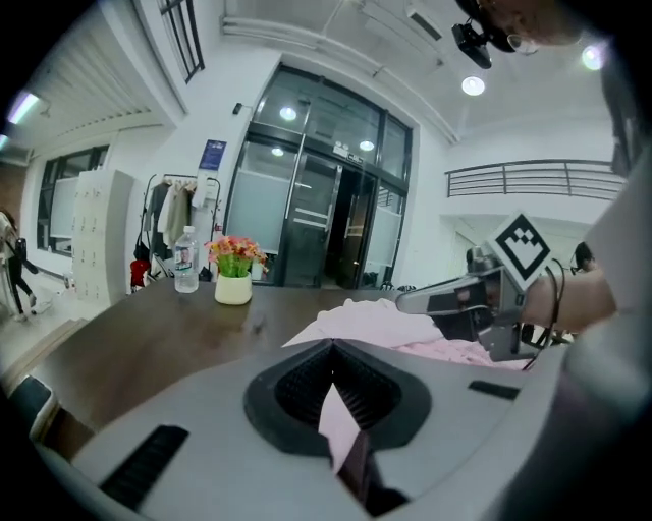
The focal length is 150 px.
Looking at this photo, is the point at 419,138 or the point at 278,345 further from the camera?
the point at 419,138

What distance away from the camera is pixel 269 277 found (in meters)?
2.56

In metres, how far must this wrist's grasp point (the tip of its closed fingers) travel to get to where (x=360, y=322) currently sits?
0.32

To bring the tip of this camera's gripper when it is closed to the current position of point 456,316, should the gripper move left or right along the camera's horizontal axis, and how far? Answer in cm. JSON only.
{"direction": "right", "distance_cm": 15.1}

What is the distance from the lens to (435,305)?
15.0 cm

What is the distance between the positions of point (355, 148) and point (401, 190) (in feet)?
4.69

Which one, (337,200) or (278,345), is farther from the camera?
(337,200)

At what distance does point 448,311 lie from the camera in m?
0.14

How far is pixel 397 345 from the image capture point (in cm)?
29.6

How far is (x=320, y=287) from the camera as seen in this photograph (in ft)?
9.47

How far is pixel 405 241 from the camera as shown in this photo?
3263 mm

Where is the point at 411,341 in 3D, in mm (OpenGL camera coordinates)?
(194, -187, -316)

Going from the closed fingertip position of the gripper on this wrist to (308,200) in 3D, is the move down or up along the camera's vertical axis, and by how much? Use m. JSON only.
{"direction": "up", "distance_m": 1.110}

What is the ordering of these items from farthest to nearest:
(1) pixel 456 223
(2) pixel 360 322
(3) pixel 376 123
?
(1) pixel 456 223
(3) pixel 376 123
(2) pixel 360 322

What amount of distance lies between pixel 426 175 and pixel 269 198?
141.30 inches

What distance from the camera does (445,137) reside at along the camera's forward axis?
3.08m

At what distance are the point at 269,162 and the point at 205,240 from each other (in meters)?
1.58

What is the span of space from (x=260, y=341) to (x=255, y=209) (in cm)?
244.4

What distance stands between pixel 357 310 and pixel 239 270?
1.228ft

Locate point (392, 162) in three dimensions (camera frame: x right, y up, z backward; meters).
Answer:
(1.510, 2.395, -3.125)

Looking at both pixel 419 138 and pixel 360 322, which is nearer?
pixel 360 322

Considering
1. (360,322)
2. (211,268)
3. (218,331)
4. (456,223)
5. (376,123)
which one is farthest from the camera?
(456,223)

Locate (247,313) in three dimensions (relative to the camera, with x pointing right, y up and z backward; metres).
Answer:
(-0.209, -0.131, -0.355)

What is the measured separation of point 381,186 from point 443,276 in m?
3.36

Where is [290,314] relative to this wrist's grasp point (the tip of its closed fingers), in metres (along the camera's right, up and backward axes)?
(-0.113, -0.090, -0.294)

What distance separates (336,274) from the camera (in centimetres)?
340.9

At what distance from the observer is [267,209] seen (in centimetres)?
230.5
